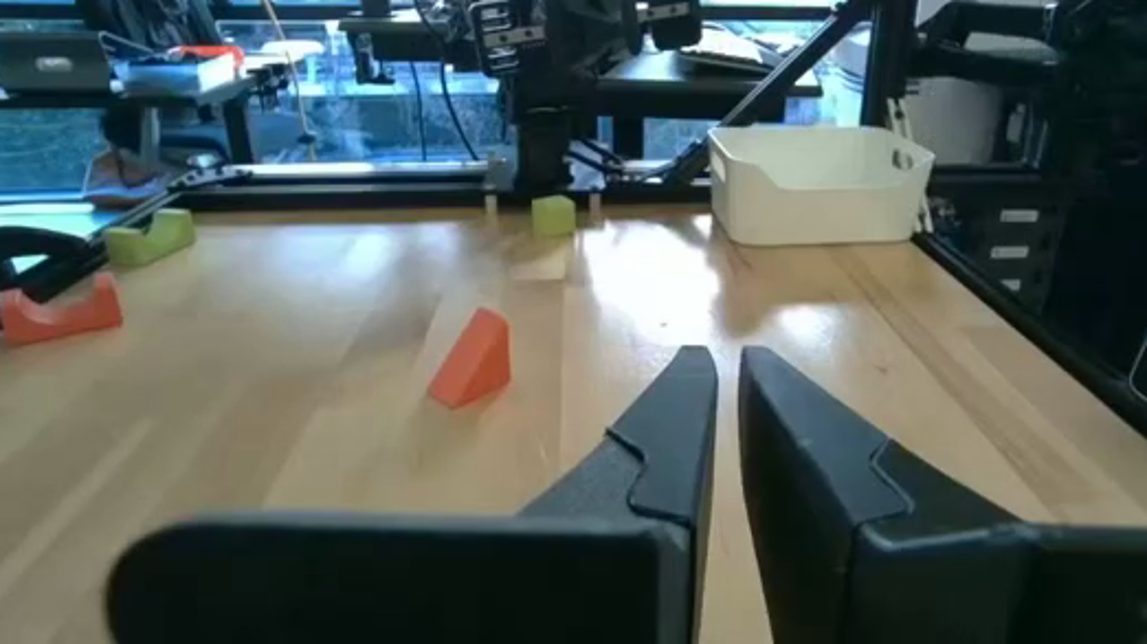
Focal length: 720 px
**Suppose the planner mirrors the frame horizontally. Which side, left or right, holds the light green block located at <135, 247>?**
Right

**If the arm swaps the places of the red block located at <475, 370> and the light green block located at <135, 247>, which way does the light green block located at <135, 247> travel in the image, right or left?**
Right

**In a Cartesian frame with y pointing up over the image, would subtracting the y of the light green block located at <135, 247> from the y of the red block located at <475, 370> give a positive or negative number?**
Negative

